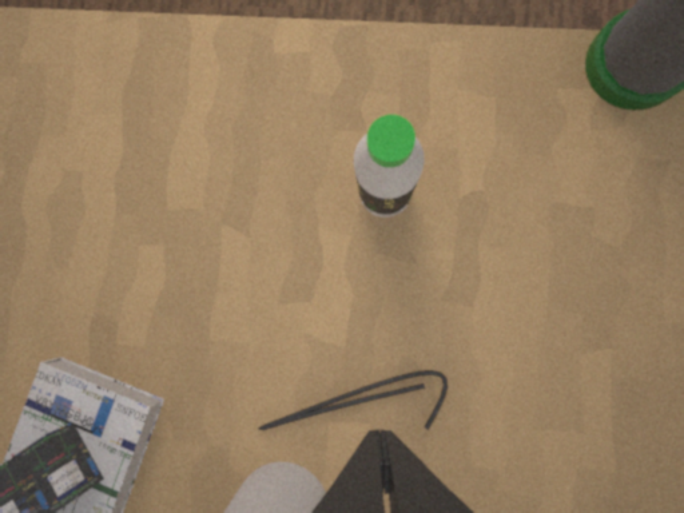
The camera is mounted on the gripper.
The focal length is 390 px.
Measure how much further back the box at x=48, y=473 is relative to the bottle at x=388, y=170.
Answer:
75 millimeters.
Can you tell how far the surface at x=114, y=76 is from the camera?
Answer:
418 millimeters.
How far away from the viewer does the book at x=99, y=422 sit?
Answer:
368 millimeters.
Using depth, how far is the book at x=99, y=422 from the box at x=48, y=473?
Answer:
50 millimeters.
From the camera, how far is the surface at x=625, y=191?
Answer:
366 millimeters.
I'd like the distance from the camera to the surface at x=80, y=466.
Answer:
350 millimeters.
